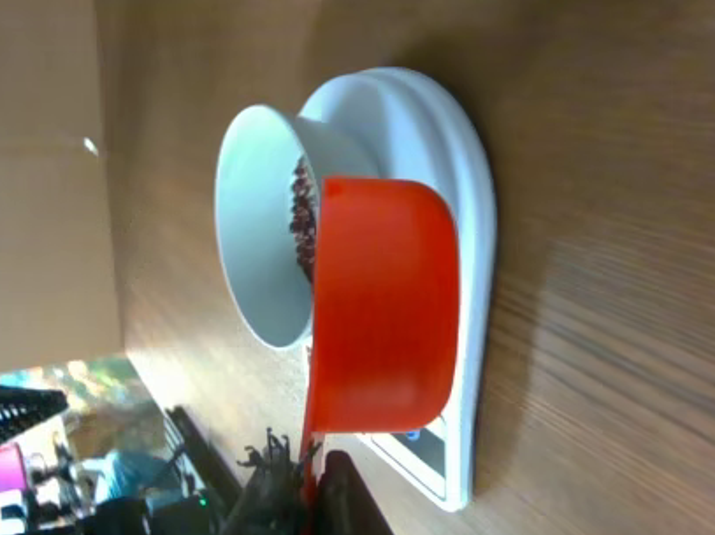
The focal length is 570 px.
(1) How far apart are the spot at pixel (304, 149) and the spot at pixel (225, 363) in real space, point to point? Roughly is fine. Answer in a sentence.
Solution: Taking depth into account, the spot at pixel (304, 149) and the spot at pixel (225, 363) are 410 mm apart.
(2) The spot at pixel (622, 153) further away than the spot at pixel (157, 16)?
Solution: no
(3) When you look at this photo, can you tell me which of the two, the spot at pixel (364, 121) or the spot at pixel (431, 237), is positioned farther away from the camera that took it? Answer in a sentence.
Solution: From the camera's viewpoint, the farther of the spot at pixel (364, 121) and the spot at pixel (431, 237) is the spot at pixel (364, 121).
(4) Ranking the spot at pixel (304, 149) and the spot at pixel (122, 481) by distance from the camera, which comes out farther? Answer in a sentence.
Solution: Out of the spot at pixel (304, 149) and the spot at pixel (122, 481), the one further from the camera is the spot at pixel (122, 481).
(5) What's the camera depth reading for the spot at pixel (225, 363)? Roughly is fine. Answer in a sentence.
Solution: From where the picture was taken, the spot at pixel (225, 363) is about 600 mm away.
(6) How long would a straight line from the spot at pixel (622, 153) to the spot at pixel (364, 121) be? Roughly is fine. Answer in a sentence.
Solution: A string stretched from the spot at pixel (622, 153) to the spot at pixel (364, 121) would measure 114 mm.
